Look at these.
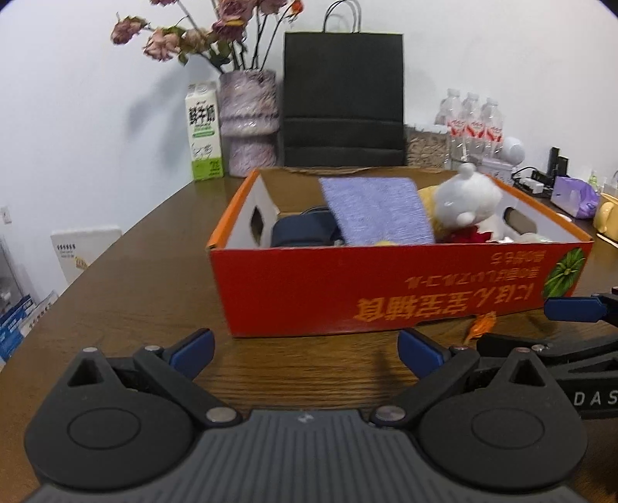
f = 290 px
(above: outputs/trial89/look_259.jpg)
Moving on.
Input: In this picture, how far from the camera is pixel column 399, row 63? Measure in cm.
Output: approx. 47.7 centimeters
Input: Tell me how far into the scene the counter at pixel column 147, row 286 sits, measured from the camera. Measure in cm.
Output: approx. 25.8 centimeters
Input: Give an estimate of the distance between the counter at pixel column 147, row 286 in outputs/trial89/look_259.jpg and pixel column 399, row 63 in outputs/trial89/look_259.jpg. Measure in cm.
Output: approx. 59.9 centimeters
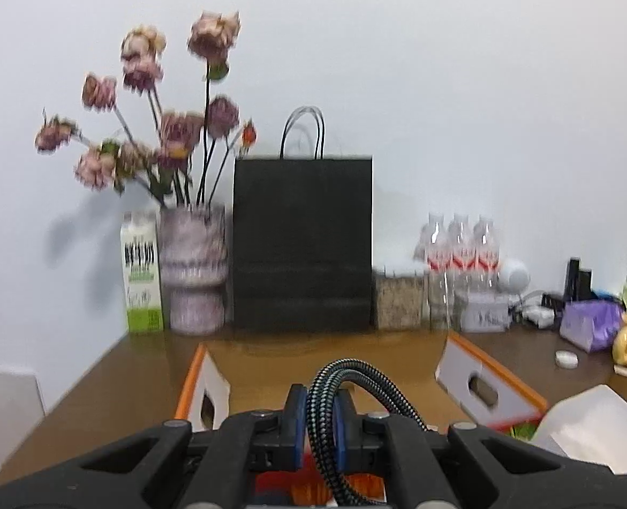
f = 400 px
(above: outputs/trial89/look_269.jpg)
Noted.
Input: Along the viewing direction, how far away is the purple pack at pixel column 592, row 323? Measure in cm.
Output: approx. 59.6 centimeters
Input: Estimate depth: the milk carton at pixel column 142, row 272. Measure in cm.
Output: approx. 72.9 centimeters
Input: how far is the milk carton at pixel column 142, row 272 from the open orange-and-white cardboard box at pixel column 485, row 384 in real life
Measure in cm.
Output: approx. 62.9 centimeters
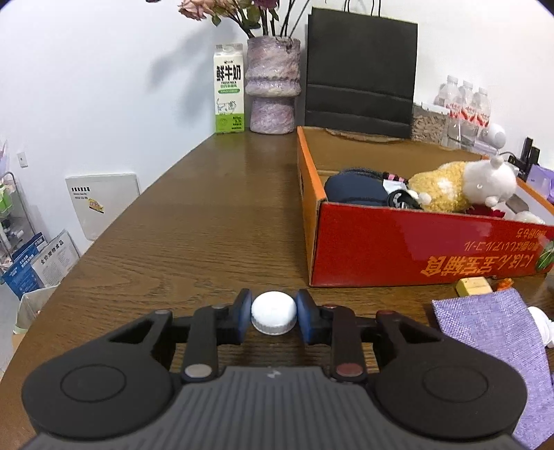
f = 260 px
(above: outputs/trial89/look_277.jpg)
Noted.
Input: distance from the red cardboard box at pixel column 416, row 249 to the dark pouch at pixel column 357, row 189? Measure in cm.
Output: approx. 10.6 centimeters
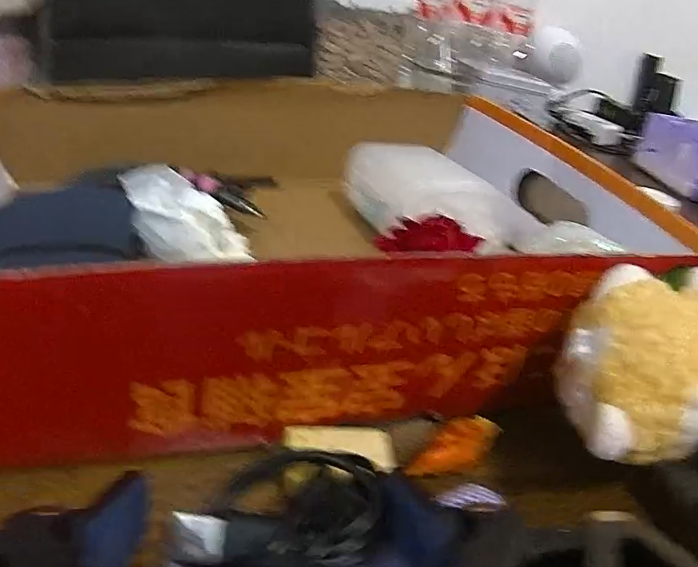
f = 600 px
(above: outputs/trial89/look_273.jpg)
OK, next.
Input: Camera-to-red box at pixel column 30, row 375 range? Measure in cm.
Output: approx. 13.7 centimeters
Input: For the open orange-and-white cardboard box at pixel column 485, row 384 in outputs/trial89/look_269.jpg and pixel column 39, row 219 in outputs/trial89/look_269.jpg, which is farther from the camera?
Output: pixel column 39, row 219 in outputs/trial89/look_269.jpg
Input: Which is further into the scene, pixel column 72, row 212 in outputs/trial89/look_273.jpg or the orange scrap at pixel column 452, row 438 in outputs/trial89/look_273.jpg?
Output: pixel column 72, row 212 in outputs/trial89/look_273.jpg
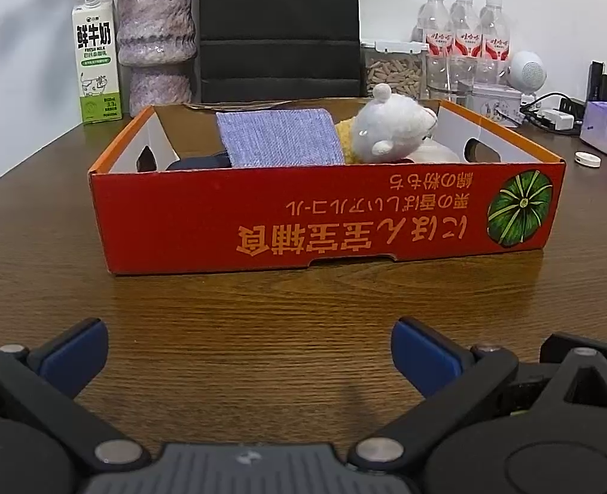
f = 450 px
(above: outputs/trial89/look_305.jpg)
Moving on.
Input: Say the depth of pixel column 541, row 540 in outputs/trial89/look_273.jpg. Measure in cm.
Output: approx. 9.0 centimeters
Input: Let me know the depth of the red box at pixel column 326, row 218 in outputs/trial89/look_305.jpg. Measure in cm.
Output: approx. 27.4 centimeters
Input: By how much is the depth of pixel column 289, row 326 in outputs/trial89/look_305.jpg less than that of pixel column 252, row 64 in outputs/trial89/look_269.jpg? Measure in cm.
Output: 53.6 centimeters
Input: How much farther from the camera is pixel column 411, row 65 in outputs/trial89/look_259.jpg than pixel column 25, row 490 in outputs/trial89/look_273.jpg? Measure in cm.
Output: 41.6 centimeters
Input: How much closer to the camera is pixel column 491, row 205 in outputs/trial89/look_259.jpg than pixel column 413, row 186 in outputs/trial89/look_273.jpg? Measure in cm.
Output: 9.1 centimeters
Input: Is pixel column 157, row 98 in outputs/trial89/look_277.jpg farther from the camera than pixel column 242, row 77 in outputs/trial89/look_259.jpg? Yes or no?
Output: yes
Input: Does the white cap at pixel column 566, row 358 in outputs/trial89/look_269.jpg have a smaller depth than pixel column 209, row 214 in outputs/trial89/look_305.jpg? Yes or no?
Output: no
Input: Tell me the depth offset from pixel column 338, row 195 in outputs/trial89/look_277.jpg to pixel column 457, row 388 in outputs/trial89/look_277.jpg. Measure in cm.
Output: approx. -20.7 centimeters
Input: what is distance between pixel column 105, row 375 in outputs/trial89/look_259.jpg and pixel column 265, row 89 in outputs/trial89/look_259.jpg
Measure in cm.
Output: approx. 60.3 centimeters
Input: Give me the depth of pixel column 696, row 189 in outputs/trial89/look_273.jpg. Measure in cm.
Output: approx. 57.8 centimeters
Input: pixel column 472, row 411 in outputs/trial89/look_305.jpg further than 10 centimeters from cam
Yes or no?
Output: no
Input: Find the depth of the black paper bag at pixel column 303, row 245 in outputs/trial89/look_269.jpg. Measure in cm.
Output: approx. 72.9 centimeters
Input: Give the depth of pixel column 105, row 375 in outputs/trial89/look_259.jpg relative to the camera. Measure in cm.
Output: approx. 6.6 centimeters
